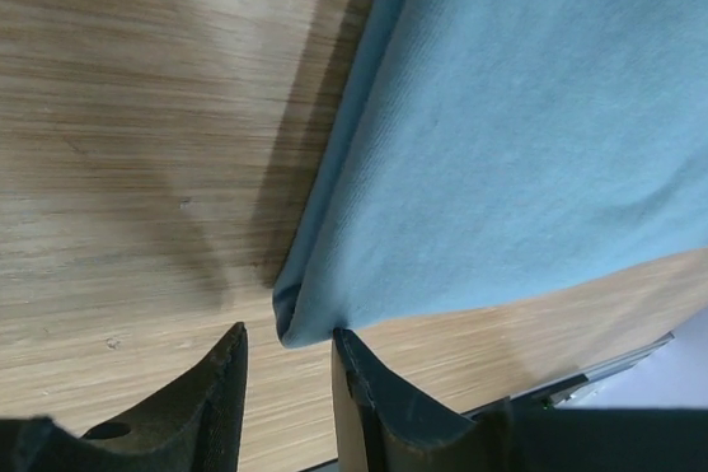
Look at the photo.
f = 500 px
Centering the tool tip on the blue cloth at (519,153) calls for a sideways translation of 67 millimeters right.
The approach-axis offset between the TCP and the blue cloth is 38 millimeters.
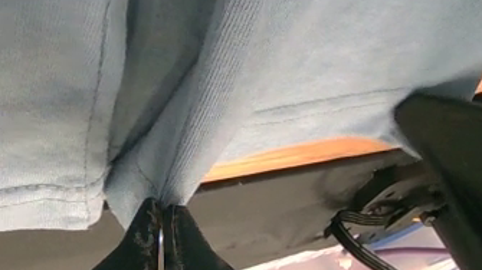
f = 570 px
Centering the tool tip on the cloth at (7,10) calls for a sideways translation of 28 millimeters left.
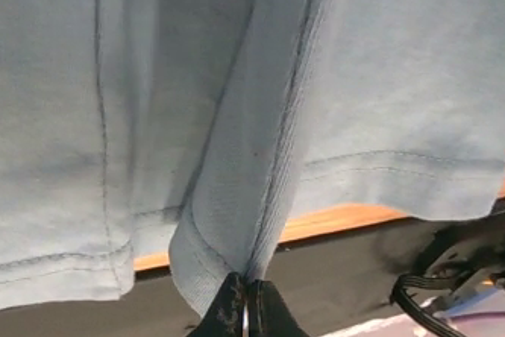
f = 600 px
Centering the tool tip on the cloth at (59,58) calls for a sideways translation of 34 millimeters left.
